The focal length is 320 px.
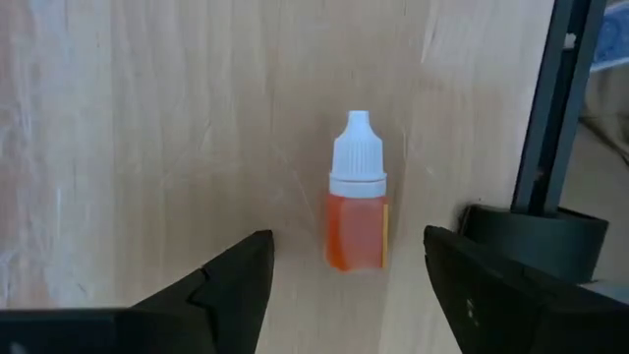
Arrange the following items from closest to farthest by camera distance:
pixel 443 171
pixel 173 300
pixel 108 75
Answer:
pixel 173 300 < pixel 108 75 < pixel 443 171

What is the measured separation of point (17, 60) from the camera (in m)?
0.089

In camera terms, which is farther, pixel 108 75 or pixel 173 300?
pixel 108 75

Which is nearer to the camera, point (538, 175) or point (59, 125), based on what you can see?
point (59, 125)

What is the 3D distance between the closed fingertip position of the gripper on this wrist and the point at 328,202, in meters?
0.017

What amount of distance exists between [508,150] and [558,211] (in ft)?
0.114

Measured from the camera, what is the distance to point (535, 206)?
0.123 metres

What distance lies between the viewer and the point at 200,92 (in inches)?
3.85

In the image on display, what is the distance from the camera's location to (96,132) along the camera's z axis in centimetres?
9.5

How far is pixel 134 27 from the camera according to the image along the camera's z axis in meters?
0.092

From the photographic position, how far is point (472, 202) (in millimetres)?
119

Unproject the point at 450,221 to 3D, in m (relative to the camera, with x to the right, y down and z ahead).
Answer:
(0.050, 0.016, 0.119)

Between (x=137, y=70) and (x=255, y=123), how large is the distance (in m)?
0.038

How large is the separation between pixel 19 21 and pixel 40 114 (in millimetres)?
25

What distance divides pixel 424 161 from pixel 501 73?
41mm

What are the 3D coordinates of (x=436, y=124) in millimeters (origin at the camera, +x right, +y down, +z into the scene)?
(42, -20, 111)

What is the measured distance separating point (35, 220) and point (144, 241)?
0.032 meters

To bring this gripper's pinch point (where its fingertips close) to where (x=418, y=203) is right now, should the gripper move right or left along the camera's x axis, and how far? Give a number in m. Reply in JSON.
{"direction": "right", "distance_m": 0.027}

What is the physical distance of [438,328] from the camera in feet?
0.416

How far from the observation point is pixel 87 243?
0.101m

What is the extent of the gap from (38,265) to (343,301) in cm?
10.1

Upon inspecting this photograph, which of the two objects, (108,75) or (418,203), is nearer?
(108,75)

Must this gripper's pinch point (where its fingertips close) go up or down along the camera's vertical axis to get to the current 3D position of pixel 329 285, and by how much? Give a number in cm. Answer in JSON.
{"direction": "down", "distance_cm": 1.9}

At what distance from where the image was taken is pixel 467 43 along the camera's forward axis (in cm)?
10.7

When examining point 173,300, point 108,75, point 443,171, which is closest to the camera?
point 173,300

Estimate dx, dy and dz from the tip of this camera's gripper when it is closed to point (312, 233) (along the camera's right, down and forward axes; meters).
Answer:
(-0.012, 0.000, 0.002)

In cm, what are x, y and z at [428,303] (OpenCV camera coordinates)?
(4.4, 4.8, 12.4)
